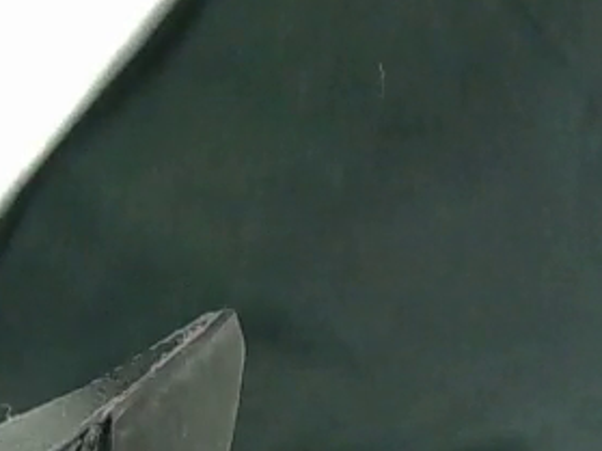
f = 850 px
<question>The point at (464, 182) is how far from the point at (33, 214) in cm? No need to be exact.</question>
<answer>11</answer>
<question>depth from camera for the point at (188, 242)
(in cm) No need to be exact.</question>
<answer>22</answer>
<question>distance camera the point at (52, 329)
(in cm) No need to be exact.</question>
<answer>22</answer>
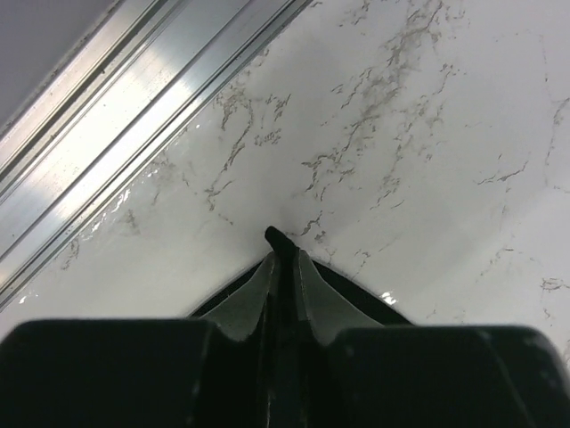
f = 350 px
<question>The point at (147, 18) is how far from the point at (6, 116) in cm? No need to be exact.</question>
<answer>7</answer>
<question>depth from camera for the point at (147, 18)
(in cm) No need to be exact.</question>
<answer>12</answer>
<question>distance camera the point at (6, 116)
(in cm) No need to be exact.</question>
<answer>13</answer>
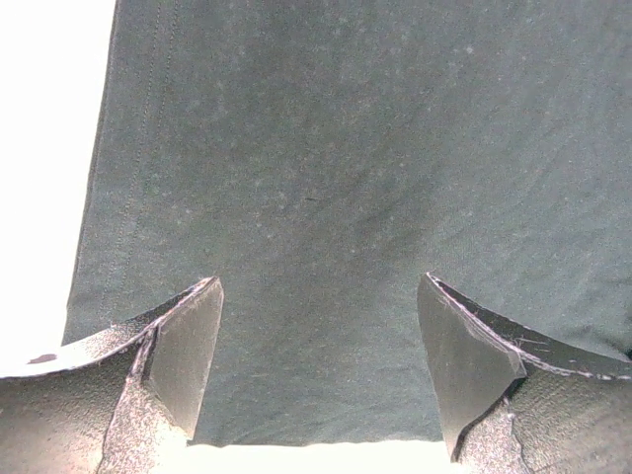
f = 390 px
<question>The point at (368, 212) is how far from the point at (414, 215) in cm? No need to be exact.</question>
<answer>3</answer>
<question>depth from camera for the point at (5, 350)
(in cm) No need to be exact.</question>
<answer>20</answer>
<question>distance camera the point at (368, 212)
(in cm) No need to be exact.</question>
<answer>22</answer>
